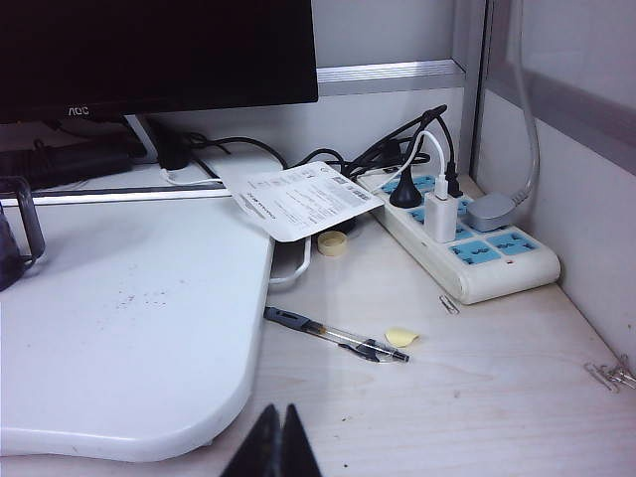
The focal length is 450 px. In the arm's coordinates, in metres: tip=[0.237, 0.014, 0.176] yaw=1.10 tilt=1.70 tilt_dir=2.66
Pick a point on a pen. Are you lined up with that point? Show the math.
Pen: pixel (333, 334)
Where the gripper would land if lowered straight down: below the image
Gap right in the image ≈ 0.000 m
Gap up in the image ≈ 0.238 m
Image right, in the arm's axes = (cos(yaw), sin(yaw)) = (cos(1.10), sin(1.10)) = (0.454, 0.891)
Image up, in the arm's axes = (-sin(yaw), cos(yaw)) = (-0.891, 0.454)
Move = gap right * image right + gap up * image up = 0.000 * (0.454, 0.891) + 0.238 * (-0.891, 0.454) = (-0.212, 0.108) m
Target = tip + move = (0.237, 0.014) + (-0.212, 0.108) = (0.025, 0.122) m
Length of the move = sqrt((-0.212)^2 + 0.108^2) = 0.238 m
Lined up (within 0.02 m)? 0.238 >= 0.02, so no
